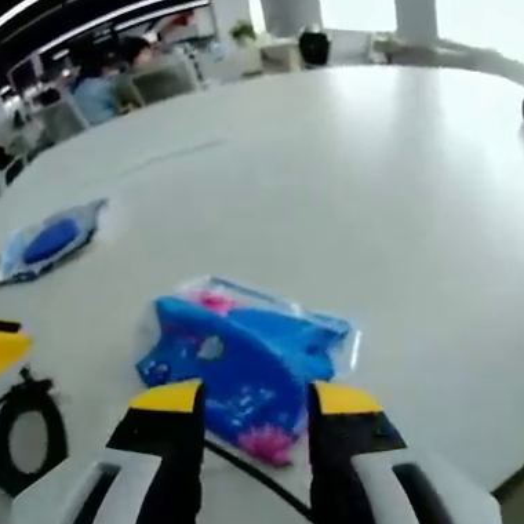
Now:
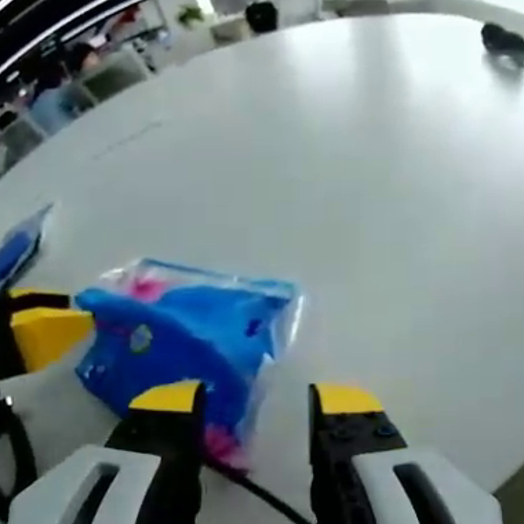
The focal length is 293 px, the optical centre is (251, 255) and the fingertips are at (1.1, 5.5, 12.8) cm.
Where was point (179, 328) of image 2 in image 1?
[257, 344]
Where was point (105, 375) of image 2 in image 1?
[168, 374]
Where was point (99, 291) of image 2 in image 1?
[177, 300]
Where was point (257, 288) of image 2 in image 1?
[318, 321]
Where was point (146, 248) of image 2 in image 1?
[203, 262]
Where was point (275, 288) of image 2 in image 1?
[332, 323]
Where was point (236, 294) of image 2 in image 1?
[301, 322]
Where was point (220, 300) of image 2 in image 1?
[287, 324]
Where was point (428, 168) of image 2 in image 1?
[457, 230]
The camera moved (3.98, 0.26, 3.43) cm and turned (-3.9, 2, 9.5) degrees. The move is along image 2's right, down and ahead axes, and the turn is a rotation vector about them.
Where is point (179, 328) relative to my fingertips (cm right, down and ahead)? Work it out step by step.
Same point in image 1: (257, 344)
Lens distortion: small
Corrected for the turn = (257, 344) rotated by (3.9, -2, -9.5) degrees = (260, 321)
Disparity in x = 260 - 179 = 81 px
Pixels from centre = 260 - 251 = 9 px
Depth = (focal length × move right - pixels from centre × move ahead) / disparity = (293 × 3.98 - 9 × 3.43) / 81 = (1166.14 - 30.87) / 81 = 1135.27 / 81 = 14.0 cm
Right of the camera ≈ -3.6 cm
Down from the camera ≈ 3.7 cm
Offset = (right, down, depth) - fingertips = (-3.6, 3.7, 14.0) - (1.1, 5.5, 12.8) = (-4.7, -1.8, 1.2) cm
Between the fingers? no
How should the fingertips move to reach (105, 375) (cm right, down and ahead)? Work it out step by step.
Same point in image 1: (168, 374)
Lens distortion: too large to triangulate
Depth by eye ≈ 15.3 cm
Right of the camera ≈ -9.0 cm
Down from the camera ≈ 7.4 cm
Offset = (right, down, depth) - fingertips = (-9.0, 7.4, 15.3) - (1.1, 5.5, 12.8) = (-10.1, 1.9, 2.5) cm
Between the fingers? no
